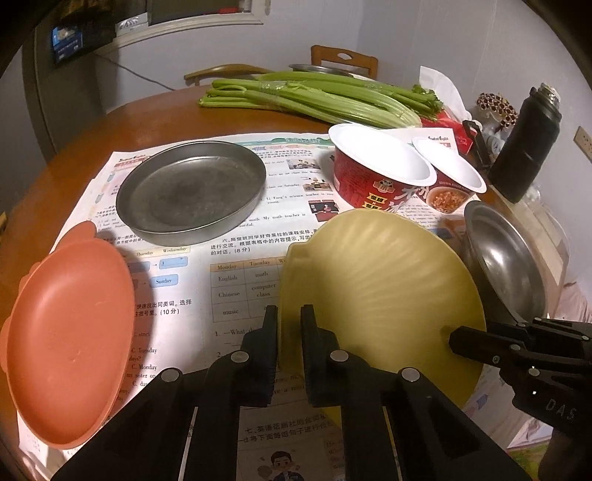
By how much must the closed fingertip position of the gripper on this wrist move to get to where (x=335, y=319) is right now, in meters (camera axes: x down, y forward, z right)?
(0.005, 0.003, 0.027)

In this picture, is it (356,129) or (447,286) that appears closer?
(447,286)

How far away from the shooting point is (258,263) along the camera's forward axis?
15.5 centimetres

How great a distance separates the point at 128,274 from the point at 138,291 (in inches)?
1.13

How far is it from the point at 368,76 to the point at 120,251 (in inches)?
56.53

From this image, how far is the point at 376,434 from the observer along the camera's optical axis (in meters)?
0.042

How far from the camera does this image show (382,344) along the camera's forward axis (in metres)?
0.127

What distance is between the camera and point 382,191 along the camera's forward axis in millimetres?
170

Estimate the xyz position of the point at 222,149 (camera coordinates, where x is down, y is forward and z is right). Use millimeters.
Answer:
(-112, 221, -76)

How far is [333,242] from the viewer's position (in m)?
0.148

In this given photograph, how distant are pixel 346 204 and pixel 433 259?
0.093m

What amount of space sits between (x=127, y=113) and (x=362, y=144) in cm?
52.9

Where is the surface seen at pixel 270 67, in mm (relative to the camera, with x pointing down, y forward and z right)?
(-1070, 991, -123)

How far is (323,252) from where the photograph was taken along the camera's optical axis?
5.69 inches

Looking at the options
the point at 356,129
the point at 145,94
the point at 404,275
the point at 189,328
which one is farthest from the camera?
the point at 145,94

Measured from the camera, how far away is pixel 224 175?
0.212m

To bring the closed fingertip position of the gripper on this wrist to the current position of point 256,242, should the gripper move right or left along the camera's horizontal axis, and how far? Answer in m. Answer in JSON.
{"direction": "left", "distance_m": 0.026}

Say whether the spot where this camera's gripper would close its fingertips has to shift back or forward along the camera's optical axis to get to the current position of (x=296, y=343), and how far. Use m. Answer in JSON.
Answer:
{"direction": "back", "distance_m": 0.022}

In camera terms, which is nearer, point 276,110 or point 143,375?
point 143,375

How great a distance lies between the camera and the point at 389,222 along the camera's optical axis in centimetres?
15.7

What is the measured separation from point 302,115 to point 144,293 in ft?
1.185

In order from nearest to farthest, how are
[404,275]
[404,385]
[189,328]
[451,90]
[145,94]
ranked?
1. [404,385]
2. [189,328]
3. [404,275]
4. [451,90]
5. [145,94]

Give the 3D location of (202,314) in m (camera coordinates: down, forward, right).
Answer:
(0.037, 0.129, -0.055)

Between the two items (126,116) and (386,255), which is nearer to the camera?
(386,255)

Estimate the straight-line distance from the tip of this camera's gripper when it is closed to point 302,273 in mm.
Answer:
24

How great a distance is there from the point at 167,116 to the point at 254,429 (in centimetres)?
46.7

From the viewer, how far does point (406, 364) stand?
0.117 m
